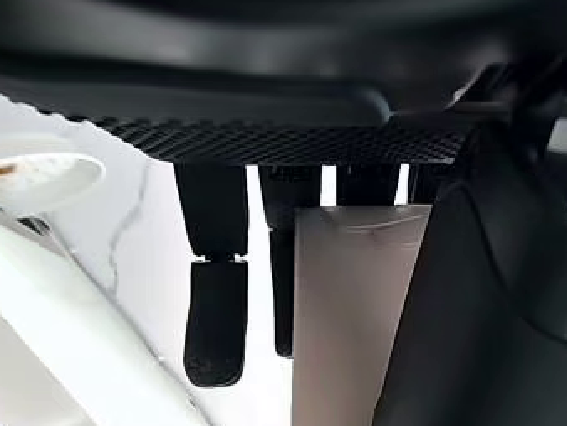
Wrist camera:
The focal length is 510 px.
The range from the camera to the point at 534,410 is 57 mm.
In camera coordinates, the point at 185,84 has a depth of 62 mm.
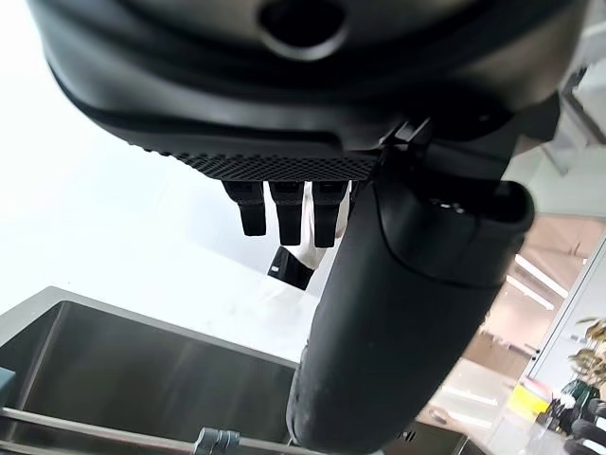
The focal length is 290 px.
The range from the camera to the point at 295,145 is 65 mm.
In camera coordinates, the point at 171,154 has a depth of 77 mm.
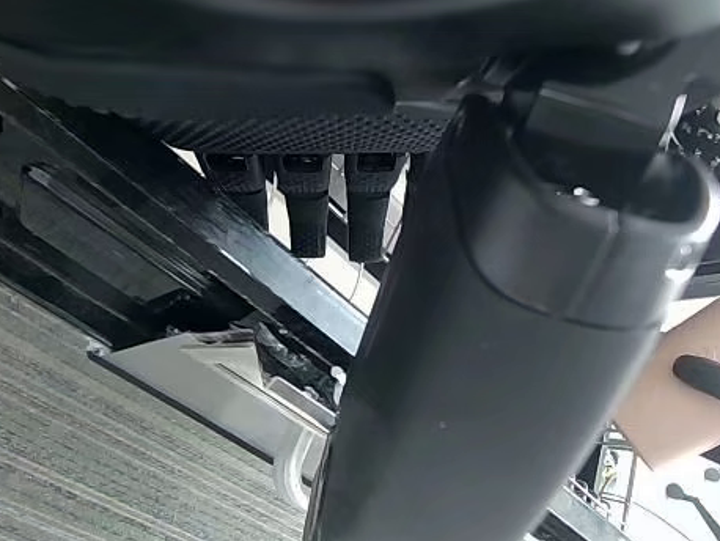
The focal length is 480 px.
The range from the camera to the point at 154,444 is 651 mm.
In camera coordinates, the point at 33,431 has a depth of 569 mm.
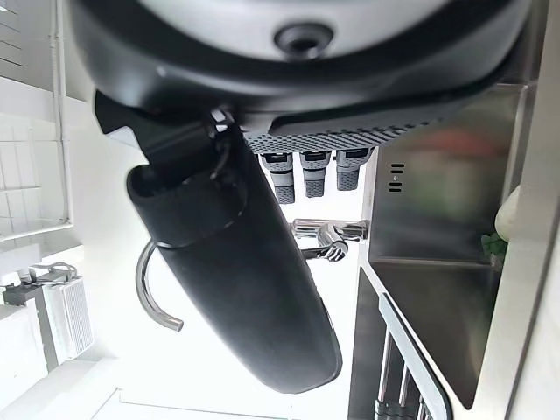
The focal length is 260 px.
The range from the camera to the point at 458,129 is 376 mm.
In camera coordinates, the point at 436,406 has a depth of 229 mm.
